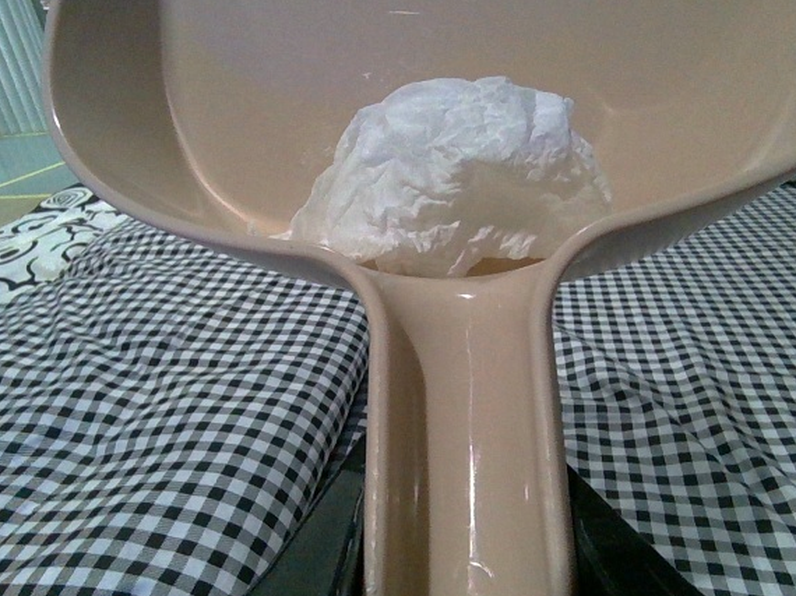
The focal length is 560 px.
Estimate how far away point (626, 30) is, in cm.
17.0
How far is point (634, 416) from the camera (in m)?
0.523
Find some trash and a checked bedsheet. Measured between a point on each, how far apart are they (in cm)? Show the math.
Trash: pixel (451, 166), depth ≈ 11.4 cm
Checked bedsheet: pixel (122, 454), depth ≈ 44.1 cm
Offset across the image ≈ 26.6 cm
Depth offset = 44.1 − 11.4 = 32.7 cm
Distance = √(offset across the image² + depth offset²) = √(26.6² + 32.7²) = 42.2 cm
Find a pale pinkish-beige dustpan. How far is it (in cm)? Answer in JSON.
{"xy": [233, 103], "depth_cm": 19.2}
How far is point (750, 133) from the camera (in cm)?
15.3
